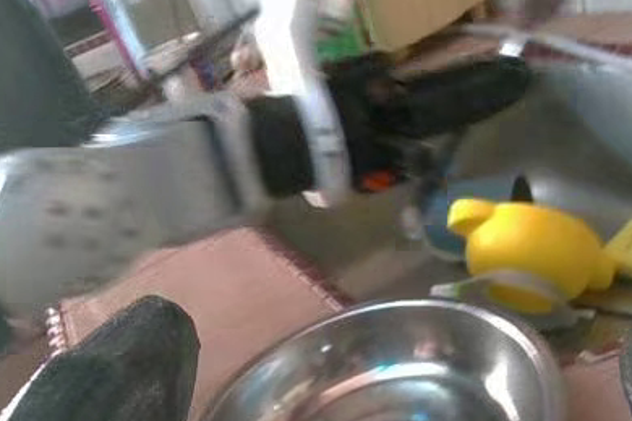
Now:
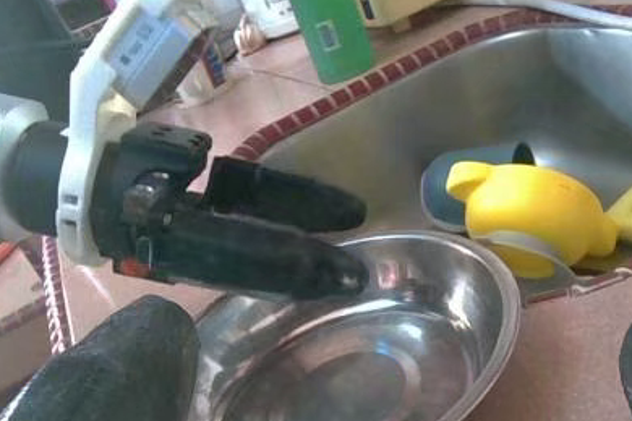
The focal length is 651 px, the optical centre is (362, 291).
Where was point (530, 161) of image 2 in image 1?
[528, 196]
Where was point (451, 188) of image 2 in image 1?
[452, 224]
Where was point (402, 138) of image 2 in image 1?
hidden
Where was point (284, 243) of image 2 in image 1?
moved
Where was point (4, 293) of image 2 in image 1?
hidden
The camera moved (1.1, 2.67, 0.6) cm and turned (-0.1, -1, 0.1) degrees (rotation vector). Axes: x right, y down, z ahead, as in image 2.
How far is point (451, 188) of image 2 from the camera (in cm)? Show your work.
Match in image 1: (452, 224)
Lens distortion: small
Without the rotation = (452, 224) rotated by (0.1, 1, -0.1) degrees = (464, 223)
Disparity in y = 223 − 188 = 35 px
Pixels from centre = 223 − 291 = -68 px
Depth = (focal length × move down − pixels from centre × move ahead) ÷ disparity = (651 × 2.67 − (-68) × 0.6) ÷ 35 = (1738.17 − (-40.8)) ÷ 35 = 1778.97 ÷ 35 = 50.8 cm
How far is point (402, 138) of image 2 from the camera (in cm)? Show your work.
Match in image 1: hidden, so can't triangulate
Depth by eye ≈ 62.8 cm
